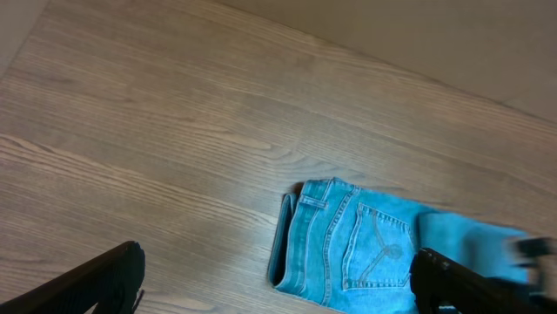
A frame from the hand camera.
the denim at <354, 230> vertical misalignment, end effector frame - down 10.0 in
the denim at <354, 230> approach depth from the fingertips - 12.2 in
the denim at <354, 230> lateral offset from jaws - right 5.1 in
